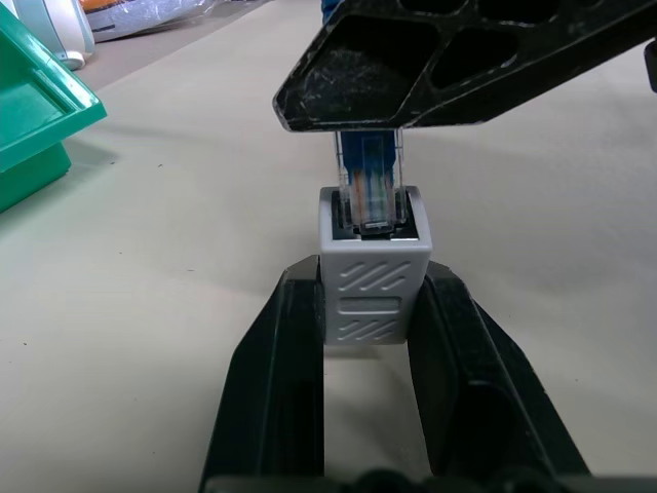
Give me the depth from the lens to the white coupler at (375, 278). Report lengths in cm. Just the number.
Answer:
7.9
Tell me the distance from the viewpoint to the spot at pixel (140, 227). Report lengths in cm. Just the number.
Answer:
14.9
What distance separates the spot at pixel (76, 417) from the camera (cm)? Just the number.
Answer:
9.1
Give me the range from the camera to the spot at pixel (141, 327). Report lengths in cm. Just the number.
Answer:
11.1
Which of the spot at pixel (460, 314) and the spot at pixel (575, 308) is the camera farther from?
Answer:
spot at pixel (575, 308)
